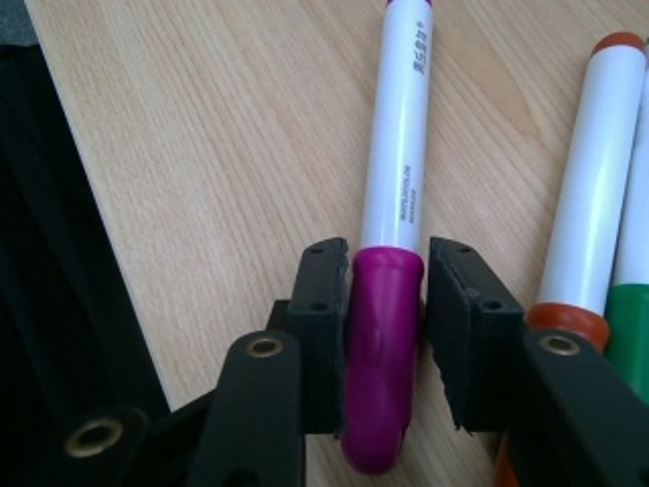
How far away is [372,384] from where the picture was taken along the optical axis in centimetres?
7.9

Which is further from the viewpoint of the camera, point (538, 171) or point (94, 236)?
point (94, 236)

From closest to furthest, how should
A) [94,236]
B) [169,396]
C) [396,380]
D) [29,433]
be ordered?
1. [396,380]
2. [169,396]
3. [29,433]
4. [94,236]

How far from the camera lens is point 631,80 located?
0.381 ft

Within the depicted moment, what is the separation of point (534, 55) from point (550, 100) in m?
0.018

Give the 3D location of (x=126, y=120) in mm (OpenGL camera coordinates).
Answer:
(-59, 37, -136)

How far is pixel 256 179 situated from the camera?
0.127 m

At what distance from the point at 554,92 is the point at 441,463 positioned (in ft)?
0.368

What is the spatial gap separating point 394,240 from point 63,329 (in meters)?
0.145

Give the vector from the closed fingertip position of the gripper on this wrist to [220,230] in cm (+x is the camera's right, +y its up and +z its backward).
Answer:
(-4.4, 1.0, -1.0)

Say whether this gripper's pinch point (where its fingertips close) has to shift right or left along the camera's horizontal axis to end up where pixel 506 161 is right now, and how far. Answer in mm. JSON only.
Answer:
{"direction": "right", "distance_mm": 37}

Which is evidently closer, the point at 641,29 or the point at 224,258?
the point at 224,258

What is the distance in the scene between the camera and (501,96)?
133 millimetres

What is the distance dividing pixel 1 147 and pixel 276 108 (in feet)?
0.464

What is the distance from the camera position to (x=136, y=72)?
0.466 feet

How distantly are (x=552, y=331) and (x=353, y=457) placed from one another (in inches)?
1.60

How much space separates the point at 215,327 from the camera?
11.3cm

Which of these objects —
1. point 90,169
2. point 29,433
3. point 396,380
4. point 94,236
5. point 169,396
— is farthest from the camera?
point 94,236

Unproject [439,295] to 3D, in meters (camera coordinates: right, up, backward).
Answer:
(0.022, -0.010, -0.083)

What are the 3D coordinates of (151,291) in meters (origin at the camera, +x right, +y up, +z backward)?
(-0.045, -0.012, -0.117)

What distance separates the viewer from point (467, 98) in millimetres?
133

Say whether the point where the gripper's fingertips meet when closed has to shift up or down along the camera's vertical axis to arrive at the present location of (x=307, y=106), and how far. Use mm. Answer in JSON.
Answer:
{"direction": "up", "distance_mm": 48}

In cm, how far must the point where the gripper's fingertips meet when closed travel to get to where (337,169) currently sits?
3.3

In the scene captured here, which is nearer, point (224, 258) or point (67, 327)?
point (224, 258)

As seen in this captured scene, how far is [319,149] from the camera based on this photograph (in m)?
0.129

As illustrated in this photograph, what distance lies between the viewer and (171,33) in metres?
0.147

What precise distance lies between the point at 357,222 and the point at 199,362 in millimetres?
54
